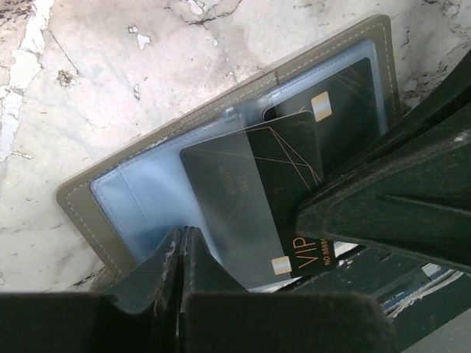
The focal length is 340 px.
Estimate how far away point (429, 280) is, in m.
0.245
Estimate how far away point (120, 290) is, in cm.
7.9
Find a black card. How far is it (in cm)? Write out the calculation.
Pixel: (252, 168)
Opposite edges: (207, 222), (315, 191)
Size in pixels = sqrt((315 - 207)^2 + (222 - 191)^2) = 112 px
Real size: about 5.1 cm
Distance = focal length * real size / size in pixels = 340 * 5.1 / 112 = 15.5 cm
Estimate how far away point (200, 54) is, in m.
0.131
